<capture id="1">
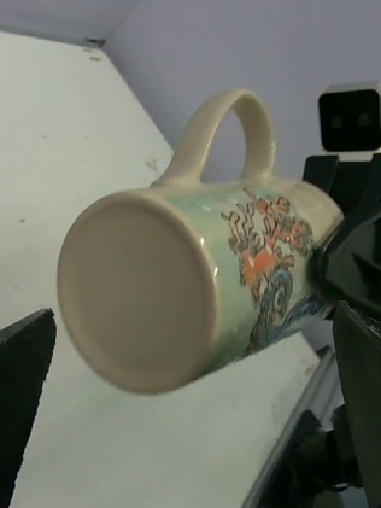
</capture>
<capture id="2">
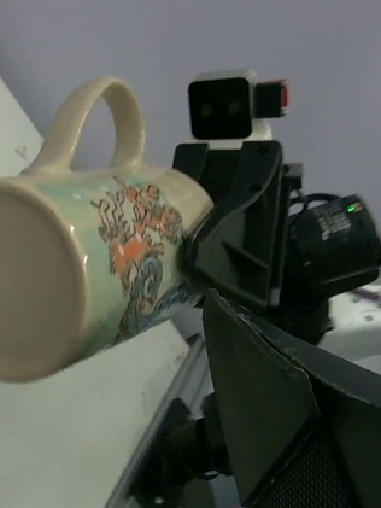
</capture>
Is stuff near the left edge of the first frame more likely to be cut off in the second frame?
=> yes
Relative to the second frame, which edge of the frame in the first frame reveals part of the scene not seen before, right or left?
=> left
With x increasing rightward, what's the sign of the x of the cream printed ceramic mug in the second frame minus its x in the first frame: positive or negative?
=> negative
